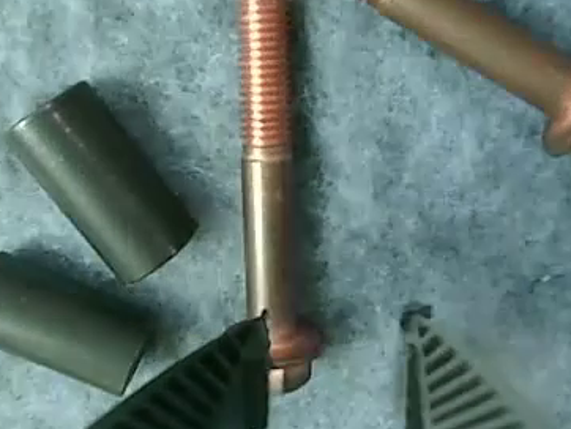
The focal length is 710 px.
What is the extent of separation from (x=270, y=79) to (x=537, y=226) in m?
0.058

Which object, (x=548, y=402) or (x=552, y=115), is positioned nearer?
(x=552, y=115)

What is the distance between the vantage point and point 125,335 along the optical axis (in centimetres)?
13.8

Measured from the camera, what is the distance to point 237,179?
0.446 feet

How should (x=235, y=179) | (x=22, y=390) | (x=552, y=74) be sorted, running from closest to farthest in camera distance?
(x=552, y=74), (x=235, y=179), (x=22, y=390)

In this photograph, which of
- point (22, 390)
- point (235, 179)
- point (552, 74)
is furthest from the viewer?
point (22, 390)

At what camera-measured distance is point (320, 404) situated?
0.506ft

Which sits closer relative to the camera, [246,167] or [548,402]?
[246,167]

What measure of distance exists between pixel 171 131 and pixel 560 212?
2.94 inches

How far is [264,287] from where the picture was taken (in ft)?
0.436

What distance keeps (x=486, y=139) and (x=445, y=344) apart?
0.039 m

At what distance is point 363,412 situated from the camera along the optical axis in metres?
0.154

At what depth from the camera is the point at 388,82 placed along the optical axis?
0.127 metres

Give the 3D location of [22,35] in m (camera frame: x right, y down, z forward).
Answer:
(-0.047, -0.032, 0.130)

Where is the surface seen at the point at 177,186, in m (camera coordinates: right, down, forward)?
(-0.021, -0.005, 0.138)

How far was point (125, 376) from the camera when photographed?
13.8cm

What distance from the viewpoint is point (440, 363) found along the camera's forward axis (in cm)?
10.9

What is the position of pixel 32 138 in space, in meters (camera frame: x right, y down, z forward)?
(-0.043, -0.013, 0.123)

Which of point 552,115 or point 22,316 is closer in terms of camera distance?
point 552,115

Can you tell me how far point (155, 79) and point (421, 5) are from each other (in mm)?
50

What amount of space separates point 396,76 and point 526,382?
0.230 feet

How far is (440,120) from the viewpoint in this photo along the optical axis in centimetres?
12.8

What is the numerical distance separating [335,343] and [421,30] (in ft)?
0.218
